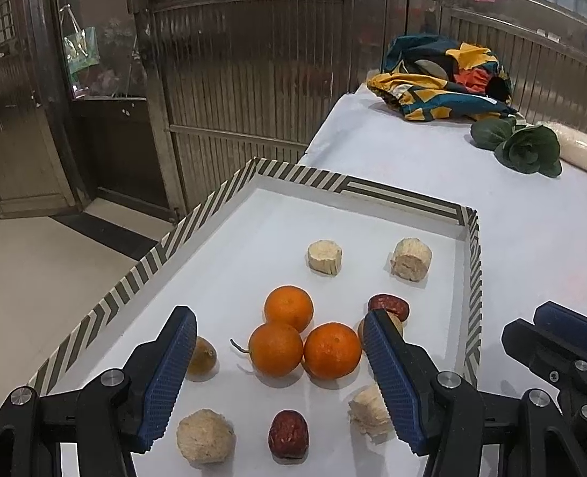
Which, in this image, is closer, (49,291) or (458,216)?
(458,216)

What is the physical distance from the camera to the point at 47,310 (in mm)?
1105

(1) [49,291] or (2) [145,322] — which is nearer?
(2) [145,322]

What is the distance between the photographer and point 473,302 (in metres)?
0.202

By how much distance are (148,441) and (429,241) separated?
0.276 meters

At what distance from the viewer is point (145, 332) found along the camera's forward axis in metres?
0.209

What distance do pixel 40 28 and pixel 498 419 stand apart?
1.900m

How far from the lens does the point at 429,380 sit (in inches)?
3.08

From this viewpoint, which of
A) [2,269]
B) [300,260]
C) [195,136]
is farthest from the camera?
[2,269]

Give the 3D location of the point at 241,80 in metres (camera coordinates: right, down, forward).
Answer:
(-0.143, -0.447, 0.854)

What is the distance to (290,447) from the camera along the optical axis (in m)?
0.143

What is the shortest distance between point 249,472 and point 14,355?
138.6cm

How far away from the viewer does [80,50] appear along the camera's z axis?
1.243m

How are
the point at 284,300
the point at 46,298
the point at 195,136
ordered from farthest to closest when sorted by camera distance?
the point at 46,298
the point at 195,136
the point at 284,300

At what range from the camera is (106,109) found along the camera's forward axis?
4.146 ft

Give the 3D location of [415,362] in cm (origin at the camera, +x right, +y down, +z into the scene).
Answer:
(3.5, 3.5, 8.6)

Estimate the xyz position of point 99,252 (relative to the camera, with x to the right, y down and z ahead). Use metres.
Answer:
(-0.912, 0.068, 1.373)

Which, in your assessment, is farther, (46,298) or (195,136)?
(46,298)

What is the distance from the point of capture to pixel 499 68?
50.5cm

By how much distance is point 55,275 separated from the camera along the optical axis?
4.123 feet

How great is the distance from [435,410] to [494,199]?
1.167 feet

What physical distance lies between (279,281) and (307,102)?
69.9cm

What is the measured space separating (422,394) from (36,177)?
2.103 meters
